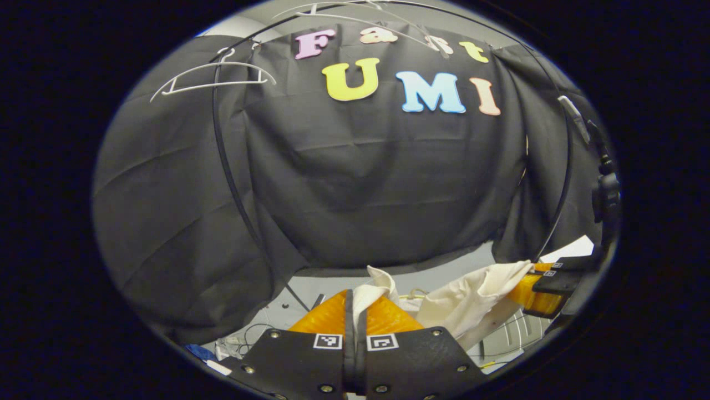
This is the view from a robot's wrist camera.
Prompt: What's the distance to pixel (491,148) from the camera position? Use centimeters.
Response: Depth: 80.0 centimeters.

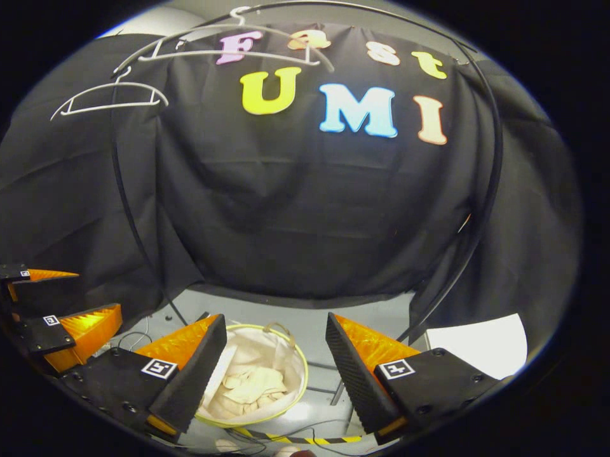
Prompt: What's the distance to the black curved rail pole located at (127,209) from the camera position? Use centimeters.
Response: Depth: 45.1 centimeters.

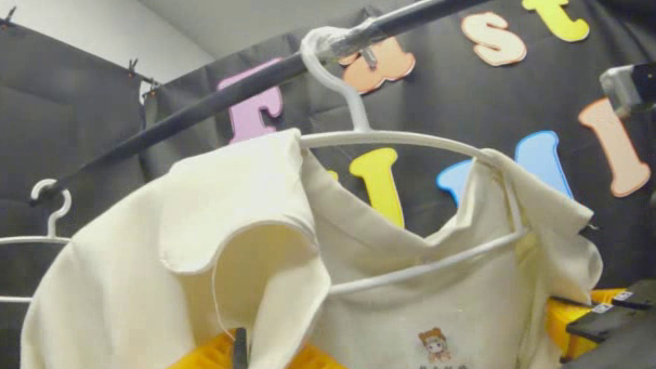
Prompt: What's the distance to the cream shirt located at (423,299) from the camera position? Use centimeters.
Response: Depth: 21.7 centimeters.

